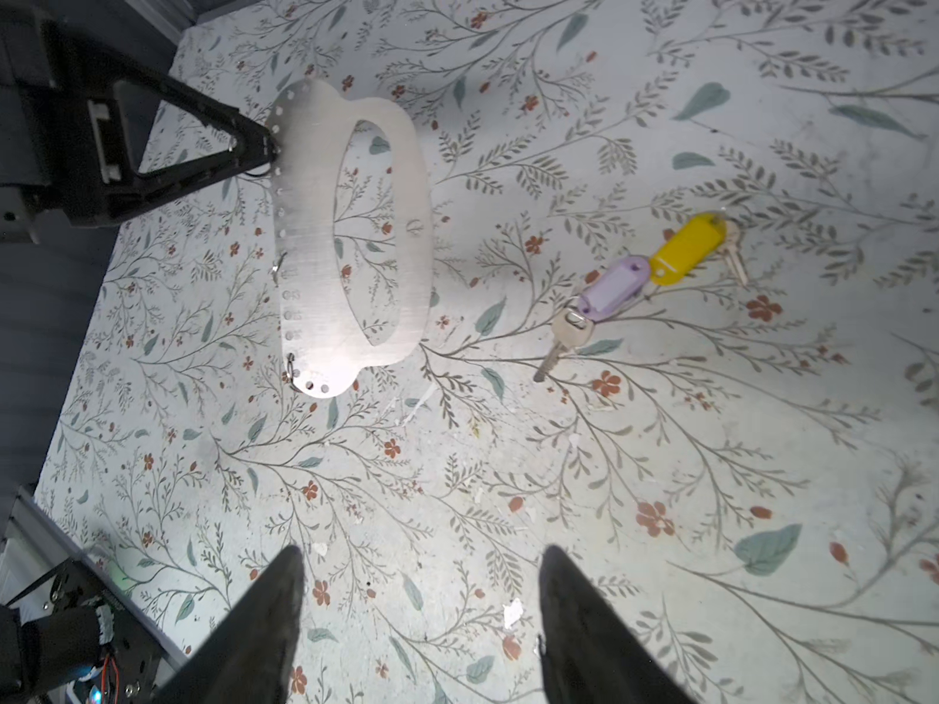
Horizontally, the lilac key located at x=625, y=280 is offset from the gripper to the right.
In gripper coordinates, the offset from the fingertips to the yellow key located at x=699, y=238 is 0.163m to the right, 0.036m up and 0.178m forward.
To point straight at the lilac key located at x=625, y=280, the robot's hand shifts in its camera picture up.
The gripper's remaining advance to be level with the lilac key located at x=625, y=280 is 0.183m.
